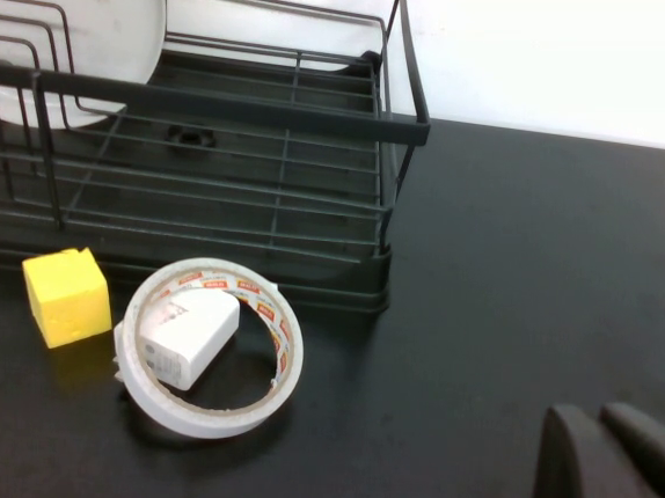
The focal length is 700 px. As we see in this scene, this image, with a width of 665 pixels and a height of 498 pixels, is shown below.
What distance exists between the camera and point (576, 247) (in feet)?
1.783

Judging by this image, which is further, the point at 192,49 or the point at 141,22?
the point at 192,49

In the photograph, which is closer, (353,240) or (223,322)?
(223,322)

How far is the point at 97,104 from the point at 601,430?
50.8cm

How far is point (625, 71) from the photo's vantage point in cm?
68.8

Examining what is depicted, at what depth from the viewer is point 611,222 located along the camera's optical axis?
1.893 ft

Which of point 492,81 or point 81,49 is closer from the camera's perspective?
point 81,49

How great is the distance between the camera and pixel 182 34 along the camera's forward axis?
671 mm

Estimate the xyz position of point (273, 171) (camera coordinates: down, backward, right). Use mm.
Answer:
(-60, -543, -45)

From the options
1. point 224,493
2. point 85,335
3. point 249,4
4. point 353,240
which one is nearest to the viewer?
point 224,493

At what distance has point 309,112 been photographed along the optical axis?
0.365 m

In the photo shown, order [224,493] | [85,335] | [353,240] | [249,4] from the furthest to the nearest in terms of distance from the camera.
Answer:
[249,4], [353,240], [85,335], [224,493]

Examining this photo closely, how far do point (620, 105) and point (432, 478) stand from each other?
49.1 cm

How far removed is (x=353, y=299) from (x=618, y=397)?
0.555 ft

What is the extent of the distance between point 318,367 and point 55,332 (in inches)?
5.85

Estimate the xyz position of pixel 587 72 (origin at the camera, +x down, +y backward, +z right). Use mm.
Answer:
(-169, -688, 244)

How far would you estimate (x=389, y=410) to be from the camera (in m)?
0.392

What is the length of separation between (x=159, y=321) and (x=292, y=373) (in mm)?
78

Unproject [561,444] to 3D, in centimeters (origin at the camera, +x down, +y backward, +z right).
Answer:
(2.9, -10.5, 3.4)

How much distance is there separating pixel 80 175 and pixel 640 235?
431 millimetres

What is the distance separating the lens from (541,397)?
1.373 ft

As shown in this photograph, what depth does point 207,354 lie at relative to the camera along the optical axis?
38.1cm

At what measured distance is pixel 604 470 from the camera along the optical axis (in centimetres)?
9.3
